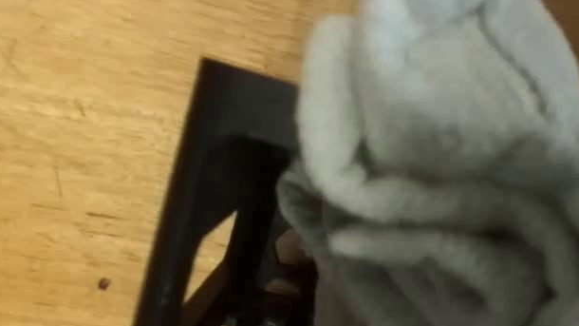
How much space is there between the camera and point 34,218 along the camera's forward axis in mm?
257

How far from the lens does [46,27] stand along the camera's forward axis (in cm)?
25.3

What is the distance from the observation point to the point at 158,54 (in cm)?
25.1

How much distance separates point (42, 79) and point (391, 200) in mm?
186

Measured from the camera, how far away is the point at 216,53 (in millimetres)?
249

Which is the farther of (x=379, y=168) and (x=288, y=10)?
(x=288, y=10)

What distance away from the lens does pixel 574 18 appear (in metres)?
0.24

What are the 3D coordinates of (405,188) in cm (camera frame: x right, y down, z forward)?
(1.6, 0.4, 9.8)

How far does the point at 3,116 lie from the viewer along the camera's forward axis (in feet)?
0.84

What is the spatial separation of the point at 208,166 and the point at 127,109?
145 millimetres

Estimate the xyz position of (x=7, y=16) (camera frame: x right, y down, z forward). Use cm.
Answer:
(-9.0, -4.7, 25.4)

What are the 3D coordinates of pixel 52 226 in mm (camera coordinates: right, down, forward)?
(-80, 23, 257)

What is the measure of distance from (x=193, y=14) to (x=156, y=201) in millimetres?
65

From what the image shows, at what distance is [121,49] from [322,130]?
0.17 meters

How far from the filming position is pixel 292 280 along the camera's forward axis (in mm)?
237

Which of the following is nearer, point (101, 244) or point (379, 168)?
point (379, 168)

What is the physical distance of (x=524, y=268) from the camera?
0.09 meters

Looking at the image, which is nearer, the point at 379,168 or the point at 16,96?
the point at 379,168

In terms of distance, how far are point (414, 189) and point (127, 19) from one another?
0.18 m

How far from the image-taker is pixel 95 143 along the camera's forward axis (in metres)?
0.25

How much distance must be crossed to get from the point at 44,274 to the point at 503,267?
0.664ft
